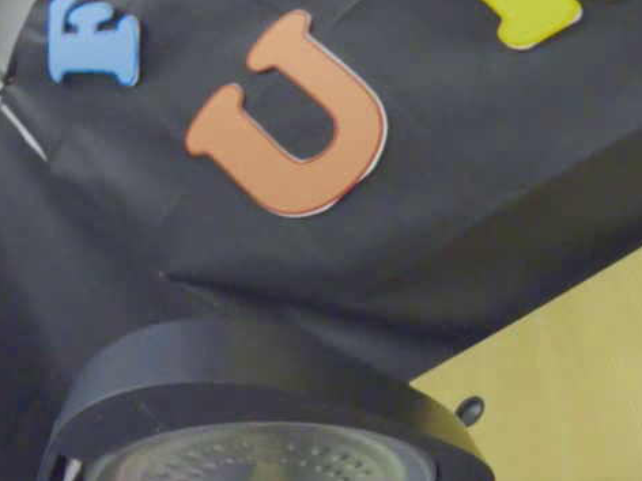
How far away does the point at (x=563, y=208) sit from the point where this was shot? 0.579 meters
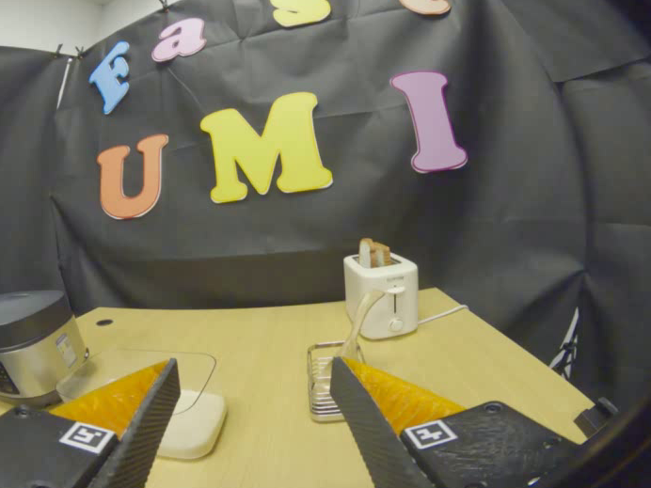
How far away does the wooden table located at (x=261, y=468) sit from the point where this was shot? 0.245 meters
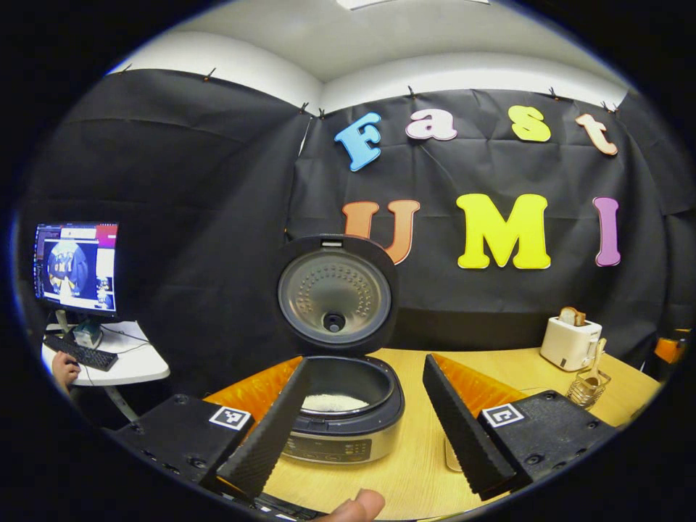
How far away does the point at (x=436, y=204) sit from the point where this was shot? 0.740 meters
